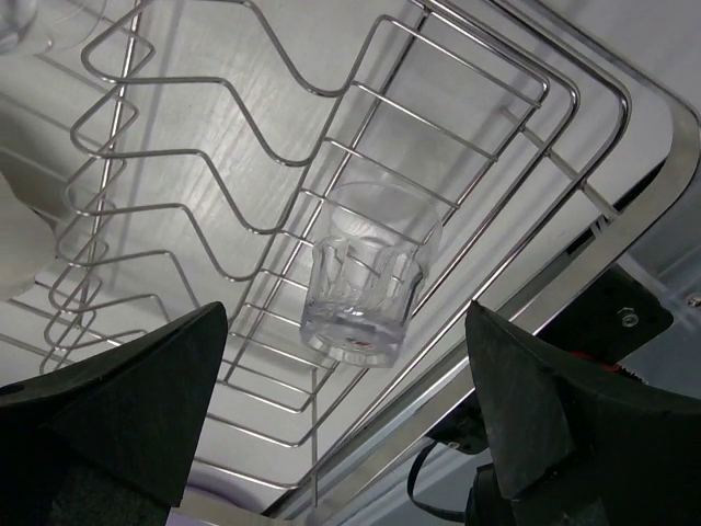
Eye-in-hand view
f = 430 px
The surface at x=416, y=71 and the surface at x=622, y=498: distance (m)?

0.20 m.

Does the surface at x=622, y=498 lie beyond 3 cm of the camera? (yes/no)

Yes.

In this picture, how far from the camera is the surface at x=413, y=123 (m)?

0.23 m.

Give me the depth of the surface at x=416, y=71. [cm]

21 cm.

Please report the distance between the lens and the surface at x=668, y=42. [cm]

20 cm.

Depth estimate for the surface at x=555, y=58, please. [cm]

20 cm.

